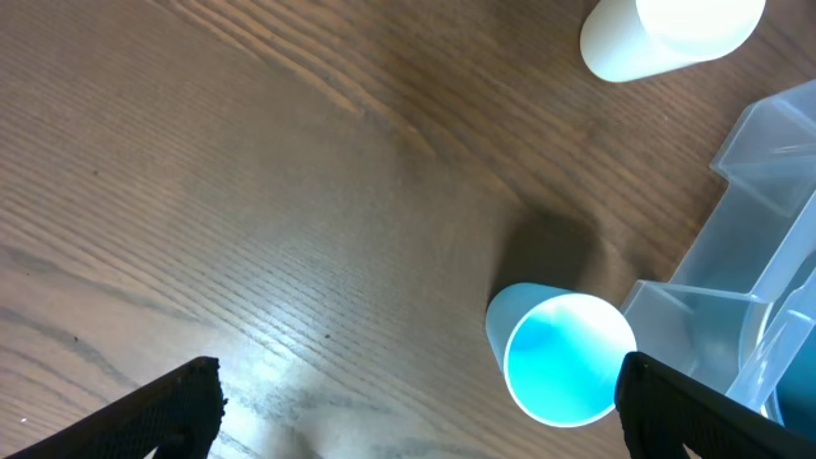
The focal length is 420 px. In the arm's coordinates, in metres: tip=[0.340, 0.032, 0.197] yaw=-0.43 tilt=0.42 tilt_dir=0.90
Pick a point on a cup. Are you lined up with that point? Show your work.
Cup: at (647, 37)
Going straight down, the gripper lands at: (378, 262)
Error right in the image: about 0.142 m
Error up in the image: about 0.132 m
Image right, in the arm's axes = (cos(yaw), sin(yaw)) = (cos(-0.43), sin(-0.43)) = (0.909, -0.417)
Image up, in the arm's axes = (-sin(yaw), cos(yaw)) = (0.417, 0.909)
Move = error right * image right + error up * image up = 0.142 * (0.909, -0.417) + 0.132 * (0.417, 0.909) = (0.184, 0.061) m
New position = tip + move = (0.340, 0.032) + (0.184, 0.061) = (0.524, 0.093) m
Length of the move = sqrt(0.184^2 + 0.061^2) = 0.194 m
Lined up (within 0.02 m)? 0.194 >= 0.02, so no
